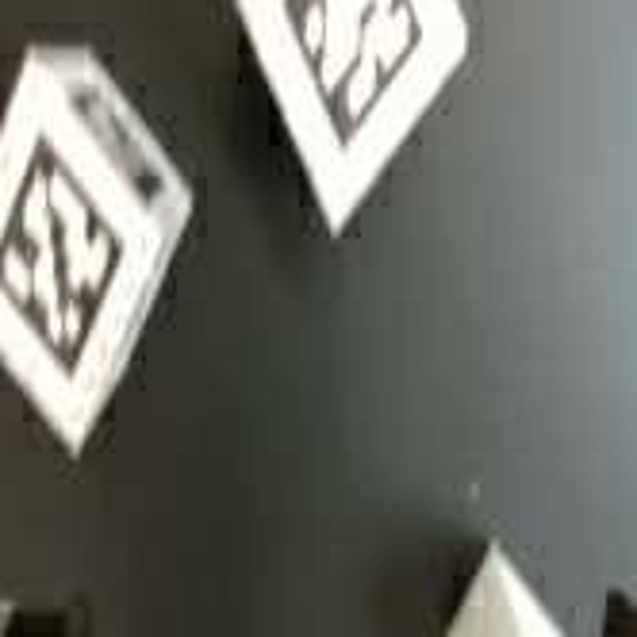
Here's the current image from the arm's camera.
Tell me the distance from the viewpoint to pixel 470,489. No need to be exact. 16 cm
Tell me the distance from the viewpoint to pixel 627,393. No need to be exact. 15 cm
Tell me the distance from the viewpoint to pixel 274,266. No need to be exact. 15 cm
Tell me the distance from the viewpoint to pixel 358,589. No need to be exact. 16 cm
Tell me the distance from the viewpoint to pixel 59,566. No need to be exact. 16 cm
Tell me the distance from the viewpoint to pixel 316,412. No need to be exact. 15 cm
